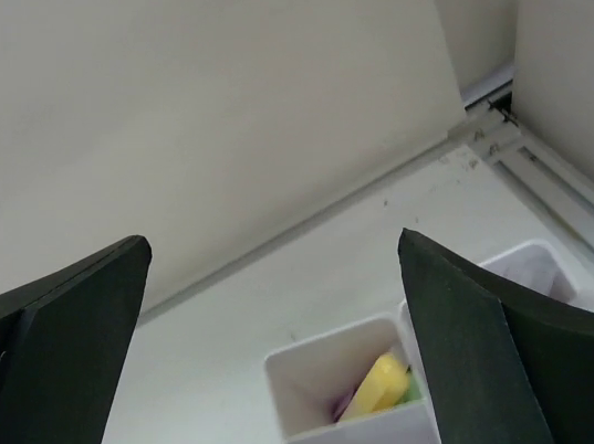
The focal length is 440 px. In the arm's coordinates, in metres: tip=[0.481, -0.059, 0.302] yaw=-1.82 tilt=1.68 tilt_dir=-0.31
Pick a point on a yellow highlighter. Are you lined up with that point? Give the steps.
Yellow highlighter: pixel (386, 382)
Where the gripper would land if lowered vertically: (415, 402)
Error right in the image ≈ -0.014 m
Error up in the image ≈ 0.013 m
Image right, in the arm's axes = (cos(yaw), sin(yaw)) = (cos(-1.82), sin(-1.82)) = (-0.247, -0.969)
Image up, in the arm's axes = (-sin(yaw), cos(yaw)) = (0.969, -0.247)
Move = error right · image right + error up · image up = -0.014 · (-0.247, -0.969) + 0.013 · (0.969, -0.247) = (0.016, 0.010) m
Target = tip + move = (0.481, -0.059) + (0.016, 0.010) = (0.497, -0.049) m
Length of the move = √(0.016² + 0.010²) = 0.019 m
Lined up (within 0.02 m)? 0.019 < 0.02, so yes
